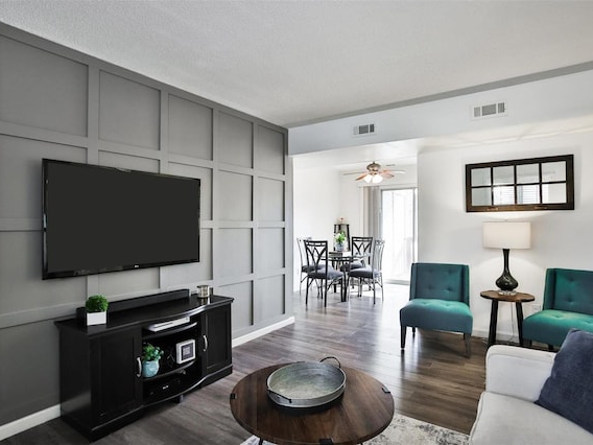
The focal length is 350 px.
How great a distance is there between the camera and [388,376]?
3185mm

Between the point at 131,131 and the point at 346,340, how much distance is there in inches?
126

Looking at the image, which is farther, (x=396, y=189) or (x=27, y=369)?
(x=396, y=189)

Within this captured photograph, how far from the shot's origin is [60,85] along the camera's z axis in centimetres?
261

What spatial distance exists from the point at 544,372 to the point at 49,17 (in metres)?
3.60

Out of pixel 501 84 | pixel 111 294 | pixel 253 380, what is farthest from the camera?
pixel 501 84

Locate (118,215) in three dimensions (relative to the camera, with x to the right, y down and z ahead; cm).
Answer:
(-146, -6, 288)

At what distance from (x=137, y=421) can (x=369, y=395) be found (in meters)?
1.70

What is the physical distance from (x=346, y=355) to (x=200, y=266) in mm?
1769

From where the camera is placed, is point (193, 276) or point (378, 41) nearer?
point (378, 41)

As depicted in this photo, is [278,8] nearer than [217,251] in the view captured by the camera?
Yes

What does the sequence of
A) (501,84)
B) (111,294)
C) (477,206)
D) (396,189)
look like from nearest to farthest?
(111,294) < (501,84) < (477,206) < (396,189)

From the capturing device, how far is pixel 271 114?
435 centimetres

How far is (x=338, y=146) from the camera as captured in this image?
4.42m

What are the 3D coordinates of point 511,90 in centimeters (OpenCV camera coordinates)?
(204, -126, 341)

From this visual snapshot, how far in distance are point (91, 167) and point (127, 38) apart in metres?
0.99

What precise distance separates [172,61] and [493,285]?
4124 millimetres

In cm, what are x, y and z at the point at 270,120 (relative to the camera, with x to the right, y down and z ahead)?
(-33, -132, 459)

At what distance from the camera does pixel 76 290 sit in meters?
2.67

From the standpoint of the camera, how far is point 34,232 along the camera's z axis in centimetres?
247

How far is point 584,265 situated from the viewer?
3714 mm

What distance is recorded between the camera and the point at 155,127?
3.27m

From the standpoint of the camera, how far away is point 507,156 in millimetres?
4091
